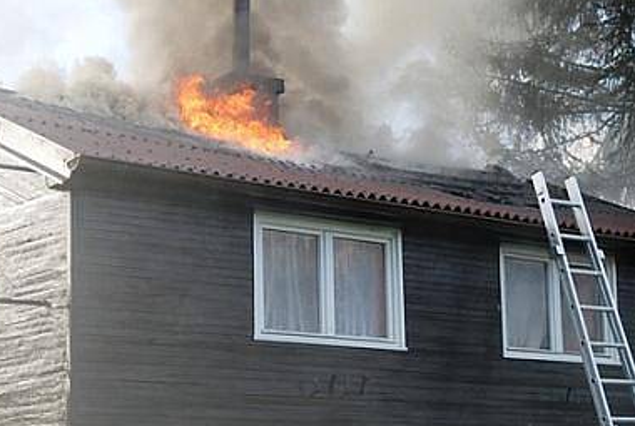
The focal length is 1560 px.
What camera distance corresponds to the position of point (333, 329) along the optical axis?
1370 centimetres

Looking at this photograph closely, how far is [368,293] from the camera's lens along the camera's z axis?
46.7ft

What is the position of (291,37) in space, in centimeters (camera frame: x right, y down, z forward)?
(-41, -281, 2505)

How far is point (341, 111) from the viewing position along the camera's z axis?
25.5 m

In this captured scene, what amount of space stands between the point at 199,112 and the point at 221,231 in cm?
568

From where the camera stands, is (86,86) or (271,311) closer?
(271,311)

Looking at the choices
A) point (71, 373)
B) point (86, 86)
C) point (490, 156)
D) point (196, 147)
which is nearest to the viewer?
point (71, 373)

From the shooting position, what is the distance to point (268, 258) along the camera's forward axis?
13551 millimetres

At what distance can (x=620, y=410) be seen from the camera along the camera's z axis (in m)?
15.5

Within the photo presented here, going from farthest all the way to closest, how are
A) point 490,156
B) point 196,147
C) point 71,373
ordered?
point 490,156 → point 196,147 → point 71,373

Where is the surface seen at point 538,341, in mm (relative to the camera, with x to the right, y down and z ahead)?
(2192, 1274, 15362)

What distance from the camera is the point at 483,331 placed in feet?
48.7

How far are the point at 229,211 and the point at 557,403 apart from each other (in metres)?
4.10

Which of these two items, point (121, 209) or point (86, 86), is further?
point (86, 86)

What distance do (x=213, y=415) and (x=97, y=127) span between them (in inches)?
137

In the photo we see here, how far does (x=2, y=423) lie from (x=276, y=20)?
520 inches

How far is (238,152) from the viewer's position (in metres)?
15.7

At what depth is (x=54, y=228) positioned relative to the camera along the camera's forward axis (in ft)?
42.0

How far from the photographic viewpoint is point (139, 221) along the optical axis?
12769mm

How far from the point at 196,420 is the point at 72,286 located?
1.49m

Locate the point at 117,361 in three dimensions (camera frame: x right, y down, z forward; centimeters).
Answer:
(-159, 119, 1239)

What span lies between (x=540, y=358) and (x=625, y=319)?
1.37m

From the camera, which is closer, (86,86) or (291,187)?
(291,187)
